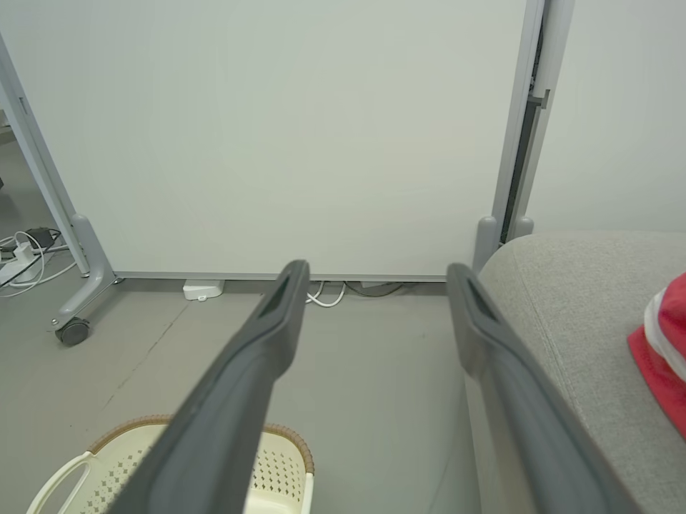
Q: Can you estimate how far the seat at <569, 299> is from pixel <251, 98>? Round it. Use a full sentence.
A: Pixel <251, 98> and the seat at <569, 299> sit about 63cm from each other.
Q: I want to know how far the seat at <569, 299> is from the camera. Round it. Use a full sentence.
A: Along the camera's viewing axis, the seat at <569, 299> is 33cm out.
Q: how far between pixel <97, 210> and pixel <41, 351>
Round it. Use a full sentence.
A: The distance of pixel <97, 210> from pixel <41, 351> is about 34cm.
Q: Quick one: depth of pixel <677, 405>? Round it. Use a full sentence.
A: In this image, the depth of pixel <677, 405> is roughly 21cm.
Q: How far away from the viewer does pixel <41, 351> sit? Round it. Use a full sentence.
A: The distance between the lens and pixel <41, 351> is 84cm.
Q: what is distance of pixel <43, 382> to the camera
Round it. Use a full sentence.
A: Along the camera's viewing axis, pixel <43, 382> is 76cm out.
Q: Would you say pixel <620, 346> is behind pixel <193, 139>, depth-wise, from the camera's view?
A: No
Q: Work out how far pixel <251, 98> is from the camera's viewpoint. Round it. Use a full sentence.
A: From the viewpoint of this photo, pixel <251, 98> is 67cm away.
